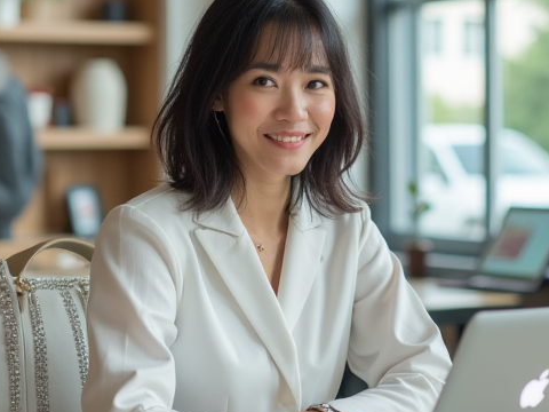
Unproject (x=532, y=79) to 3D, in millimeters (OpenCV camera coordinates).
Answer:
(927, -454, 3979)

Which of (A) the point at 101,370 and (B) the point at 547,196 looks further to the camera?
(B) the point at 547,196

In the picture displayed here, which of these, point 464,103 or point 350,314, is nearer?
point 350,314

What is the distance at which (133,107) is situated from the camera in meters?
5.28

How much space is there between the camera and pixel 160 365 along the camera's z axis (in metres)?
1.49

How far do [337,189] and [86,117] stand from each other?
3219 mm

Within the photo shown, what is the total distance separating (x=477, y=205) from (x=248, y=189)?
2607mm

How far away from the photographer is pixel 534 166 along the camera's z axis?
4.00 m

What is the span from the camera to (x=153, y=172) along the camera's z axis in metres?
5.04

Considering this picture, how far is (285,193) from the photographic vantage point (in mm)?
1832

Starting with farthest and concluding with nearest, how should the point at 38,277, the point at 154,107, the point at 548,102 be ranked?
the point at 154,107 > the point at 548,102 > the point at 38,277

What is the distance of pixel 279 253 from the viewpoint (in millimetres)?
1794

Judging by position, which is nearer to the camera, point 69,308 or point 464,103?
point 69,308

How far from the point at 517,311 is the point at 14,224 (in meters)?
4.09

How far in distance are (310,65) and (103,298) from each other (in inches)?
19.2

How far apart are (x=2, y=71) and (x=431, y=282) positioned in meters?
1.97

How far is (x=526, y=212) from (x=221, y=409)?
7.73 feet

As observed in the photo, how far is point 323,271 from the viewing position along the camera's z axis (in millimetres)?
1799

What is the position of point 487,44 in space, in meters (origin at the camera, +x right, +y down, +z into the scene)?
(0.80, -0.61, 4.15)

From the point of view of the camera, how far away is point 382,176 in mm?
4739

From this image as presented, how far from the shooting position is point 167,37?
497 centimetres

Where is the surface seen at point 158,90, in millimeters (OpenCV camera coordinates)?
(-528, -523, 5018)

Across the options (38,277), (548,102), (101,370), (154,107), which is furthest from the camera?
(154,107)
